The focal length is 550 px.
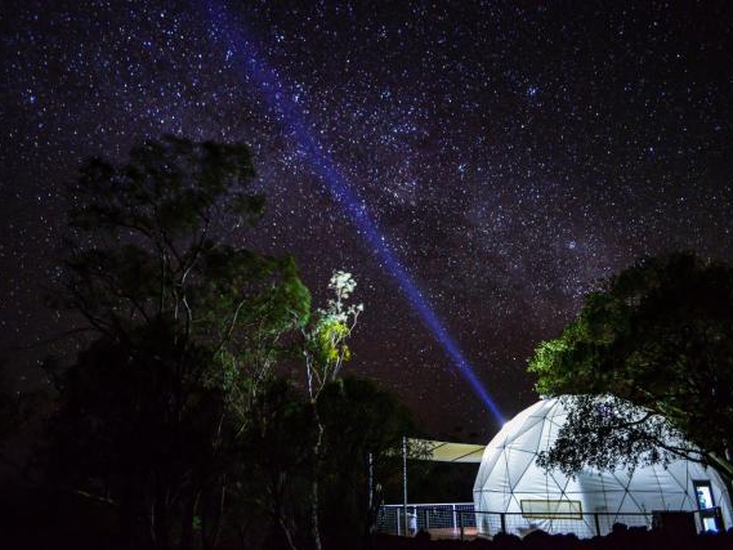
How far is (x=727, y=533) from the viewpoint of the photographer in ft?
27.5

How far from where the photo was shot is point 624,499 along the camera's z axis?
19.0m

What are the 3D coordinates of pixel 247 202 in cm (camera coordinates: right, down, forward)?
(-305, -184, 1394)

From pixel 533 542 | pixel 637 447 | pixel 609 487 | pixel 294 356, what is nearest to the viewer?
pixel 533 542

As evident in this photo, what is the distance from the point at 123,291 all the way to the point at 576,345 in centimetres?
1184

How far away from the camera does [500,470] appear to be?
73.0 ft

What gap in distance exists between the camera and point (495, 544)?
10.2 meters

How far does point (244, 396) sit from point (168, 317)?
3163 mm

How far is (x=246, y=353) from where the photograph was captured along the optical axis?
15617 mm

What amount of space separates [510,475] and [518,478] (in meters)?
0.50

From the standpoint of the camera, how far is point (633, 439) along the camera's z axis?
44.0 ft

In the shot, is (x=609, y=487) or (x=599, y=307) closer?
(x=599, y=307)

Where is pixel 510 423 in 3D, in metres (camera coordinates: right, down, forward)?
(6.80, 7.02, 25.99)

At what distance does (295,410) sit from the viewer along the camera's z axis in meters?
14.9

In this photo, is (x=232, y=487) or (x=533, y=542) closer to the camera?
(x=533, y=542)

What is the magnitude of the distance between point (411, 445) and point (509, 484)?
7.51 meters

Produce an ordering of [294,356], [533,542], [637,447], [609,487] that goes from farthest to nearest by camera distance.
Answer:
[609,487], [294,356], [637,447], [533,542]

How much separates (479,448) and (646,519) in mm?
8156

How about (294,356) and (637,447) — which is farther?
(294,356)

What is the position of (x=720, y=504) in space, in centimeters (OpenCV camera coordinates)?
(1243, 806, 1944)

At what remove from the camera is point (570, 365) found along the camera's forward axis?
14831 millimetres

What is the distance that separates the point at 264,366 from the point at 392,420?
4.01 metres

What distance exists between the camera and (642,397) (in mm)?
14433
